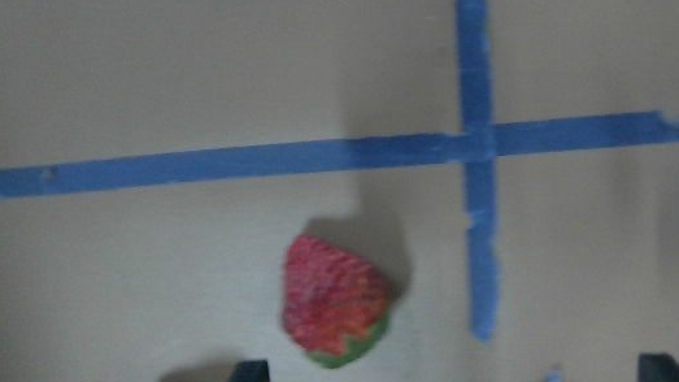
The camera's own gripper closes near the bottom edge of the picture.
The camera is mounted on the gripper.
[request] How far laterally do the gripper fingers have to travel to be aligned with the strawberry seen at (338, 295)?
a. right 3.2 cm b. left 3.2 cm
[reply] b.
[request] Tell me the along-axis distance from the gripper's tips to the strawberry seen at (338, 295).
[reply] 2.0 cm
